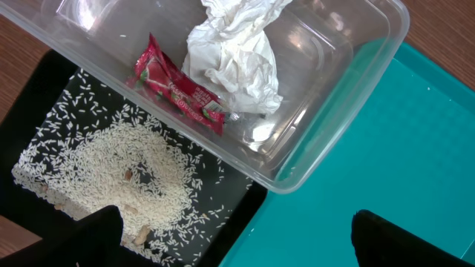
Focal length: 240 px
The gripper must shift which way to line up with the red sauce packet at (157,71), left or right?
left
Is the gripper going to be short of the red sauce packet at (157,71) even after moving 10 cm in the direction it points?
Yes.
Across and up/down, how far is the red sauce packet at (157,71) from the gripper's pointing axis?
8.4 cm to the left / 2.0 cm up.
